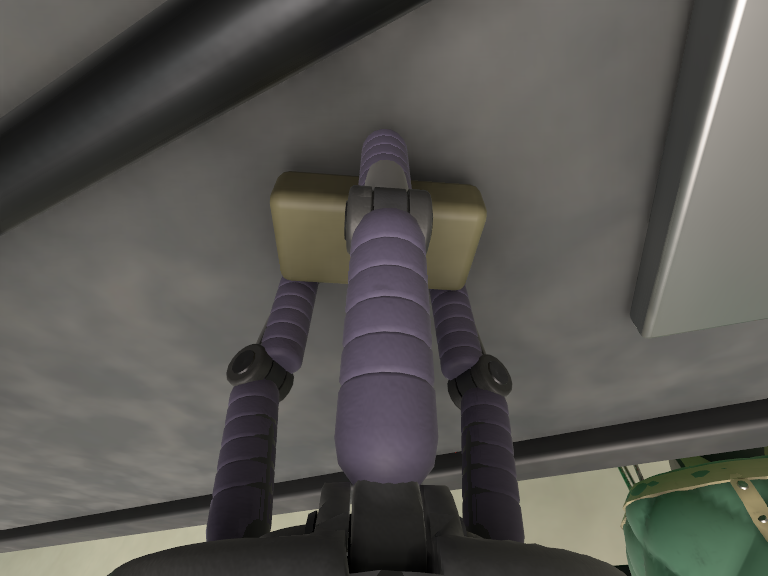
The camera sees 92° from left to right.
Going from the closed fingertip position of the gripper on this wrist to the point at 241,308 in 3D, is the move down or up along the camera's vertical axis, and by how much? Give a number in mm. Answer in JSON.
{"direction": "down", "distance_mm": 21}

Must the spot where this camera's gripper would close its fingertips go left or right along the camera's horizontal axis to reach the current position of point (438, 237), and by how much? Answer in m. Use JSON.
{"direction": "right", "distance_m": 0.019}

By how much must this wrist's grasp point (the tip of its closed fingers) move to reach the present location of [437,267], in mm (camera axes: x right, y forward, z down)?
(20, -8, 5)

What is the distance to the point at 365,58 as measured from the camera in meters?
0.099

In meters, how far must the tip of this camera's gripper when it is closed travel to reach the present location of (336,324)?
0.058

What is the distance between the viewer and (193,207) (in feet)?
0.432

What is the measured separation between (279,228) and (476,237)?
6.0cm

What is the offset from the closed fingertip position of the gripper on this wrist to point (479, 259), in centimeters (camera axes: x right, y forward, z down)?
(4.0, 1.7, 0.1)

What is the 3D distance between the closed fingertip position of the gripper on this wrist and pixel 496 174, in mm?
47

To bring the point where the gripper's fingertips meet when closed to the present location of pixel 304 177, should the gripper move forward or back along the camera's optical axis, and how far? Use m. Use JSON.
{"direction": "back", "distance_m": 0.018}

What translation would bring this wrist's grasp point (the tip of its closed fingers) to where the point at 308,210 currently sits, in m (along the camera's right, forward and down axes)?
(-0.019, -0.023, -0.010)

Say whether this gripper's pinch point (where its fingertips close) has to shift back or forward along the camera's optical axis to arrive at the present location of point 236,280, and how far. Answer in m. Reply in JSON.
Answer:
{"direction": "forward", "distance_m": 0.026}

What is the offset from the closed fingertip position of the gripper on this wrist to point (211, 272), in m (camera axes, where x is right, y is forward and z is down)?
(-0.069, 0.023, 0.006)

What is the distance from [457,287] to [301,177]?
63mm

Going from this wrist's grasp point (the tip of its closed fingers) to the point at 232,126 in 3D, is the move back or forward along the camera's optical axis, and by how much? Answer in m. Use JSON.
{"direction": "back", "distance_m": 0.019}

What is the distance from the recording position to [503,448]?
0.097 metres

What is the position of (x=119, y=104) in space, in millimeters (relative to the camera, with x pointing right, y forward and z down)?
(-61, 85, -42)

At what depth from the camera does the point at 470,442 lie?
100mm

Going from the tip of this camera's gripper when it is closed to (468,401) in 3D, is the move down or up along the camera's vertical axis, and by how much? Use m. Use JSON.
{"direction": "down", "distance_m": 0.046}

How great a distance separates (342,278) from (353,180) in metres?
0.033
